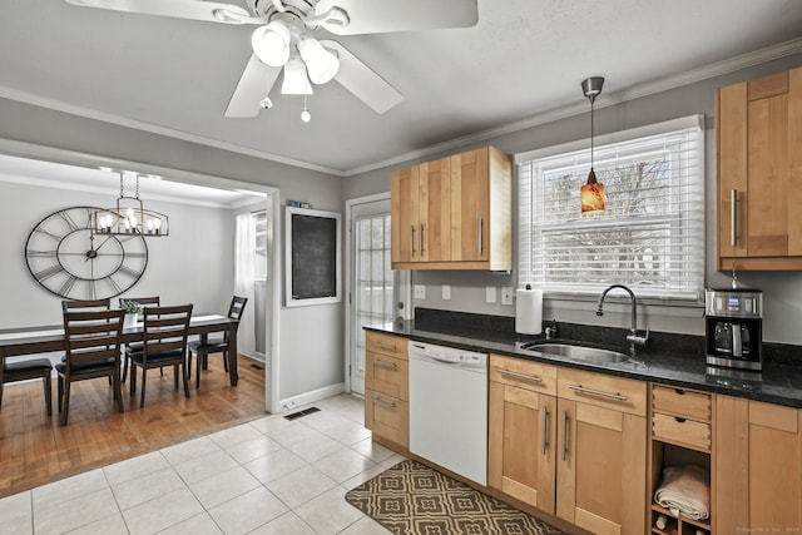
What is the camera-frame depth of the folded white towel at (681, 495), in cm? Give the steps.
Edge pixels: (654, 495), (710, 495)
Actual size across the line of sight ~ 24.7 cm
Apparent size = 710 - 654 = 56 px
Focal length ~ 370 px
Distance from the camera = focal length * actual size / apparent size = 370 * 24.7 / 56 = 163.2 cm
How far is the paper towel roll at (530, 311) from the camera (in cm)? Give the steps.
Edge pixels: (529, 287), (528, 335)
Actual size across the line of sight ~ 32.7 cm
Apparent size = sqrt((529 - 528)**2 + (335 - 287)**2) = 48 px
Distance from the camera = focal length * actual size / apparent size = 370 * 32.7 / 48 = 252.1 cm
